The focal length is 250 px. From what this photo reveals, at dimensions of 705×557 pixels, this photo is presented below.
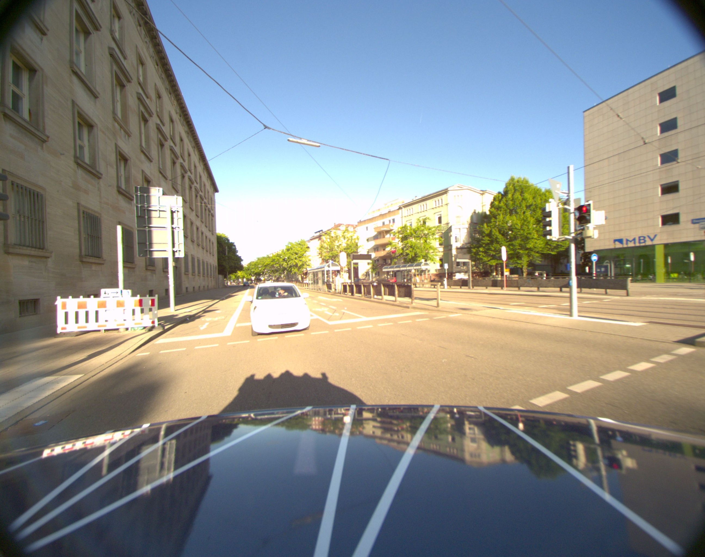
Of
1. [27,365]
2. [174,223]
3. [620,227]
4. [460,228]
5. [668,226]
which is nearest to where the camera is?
[27,365]

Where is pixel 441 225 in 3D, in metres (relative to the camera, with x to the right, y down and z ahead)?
(14.36, -9.15, 40.45)

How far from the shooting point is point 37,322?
8208mm

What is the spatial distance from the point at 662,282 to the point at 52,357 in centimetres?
4115

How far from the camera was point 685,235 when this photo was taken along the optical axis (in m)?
25.4

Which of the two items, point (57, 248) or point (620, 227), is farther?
point (620, 227)

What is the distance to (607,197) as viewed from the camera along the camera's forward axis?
101 feet

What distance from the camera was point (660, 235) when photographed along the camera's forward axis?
27.0 m

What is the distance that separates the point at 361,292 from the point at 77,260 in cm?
1391

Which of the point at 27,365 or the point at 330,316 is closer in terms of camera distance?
the point at 27,365

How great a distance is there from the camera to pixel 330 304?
1541 centimetres

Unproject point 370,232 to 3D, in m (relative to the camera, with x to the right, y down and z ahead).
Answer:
(4.08, -11.67, 59.40)

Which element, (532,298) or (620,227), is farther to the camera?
(620,227)

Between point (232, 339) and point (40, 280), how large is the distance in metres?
7.38

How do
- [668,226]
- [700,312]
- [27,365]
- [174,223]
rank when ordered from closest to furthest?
[27,365] → [700,312] → [174,223] → [668,226]

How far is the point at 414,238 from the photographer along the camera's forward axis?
4241 centimetres

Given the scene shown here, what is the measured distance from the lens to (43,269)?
854 cm

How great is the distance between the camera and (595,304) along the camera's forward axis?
11.6 metres

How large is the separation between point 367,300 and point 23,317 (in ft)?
44.2

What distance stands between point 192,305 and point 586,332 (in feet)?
67.5

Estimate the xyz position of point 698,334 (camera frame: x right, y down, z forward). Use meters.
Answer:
(7.77, 1.21, 5.57)

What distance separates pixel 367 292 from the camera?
16306mm

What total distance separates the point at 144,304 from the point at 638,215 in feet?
148
